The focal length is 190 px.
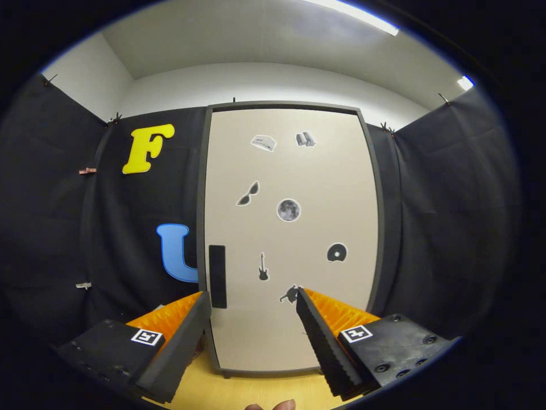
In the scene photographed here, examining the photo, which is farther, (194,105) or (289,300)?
(194,105)

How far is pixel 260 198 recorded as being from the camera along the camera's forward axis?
0.33 metres

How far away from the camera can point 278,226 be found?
1.050 feet

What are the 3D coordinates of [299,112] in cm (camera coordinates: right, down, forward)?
(6.3, -23.1, 36.0)

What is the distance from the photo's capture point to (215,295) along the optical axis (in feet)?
0.96

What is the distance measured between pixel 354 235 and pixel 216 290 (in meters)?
0.28

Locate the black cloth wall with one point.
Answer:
(55, 228)

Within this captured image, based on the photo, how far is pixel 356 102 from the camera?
107.9 centimetres

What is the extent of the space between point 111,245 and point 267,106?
0.88 metres

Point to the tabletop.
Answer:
(248, 389)

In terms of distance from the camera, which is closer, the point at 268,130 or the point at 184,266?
the point at 268,130

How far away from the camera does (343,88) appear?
1.08 metres

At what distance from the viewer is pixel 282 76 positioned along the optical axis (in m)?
1.00

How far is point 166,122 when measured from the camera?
762 mm

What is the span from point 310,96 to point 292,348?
4.547ft

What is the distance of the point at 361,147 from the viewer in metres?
0.35

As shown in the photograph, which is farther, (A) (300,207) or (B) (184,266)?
(B) (184,266)

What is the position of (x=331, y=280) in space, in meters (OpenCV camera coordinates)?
(0.114, 0.159, 0.311)

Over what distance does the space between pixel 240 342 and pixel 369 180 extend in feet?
1.53
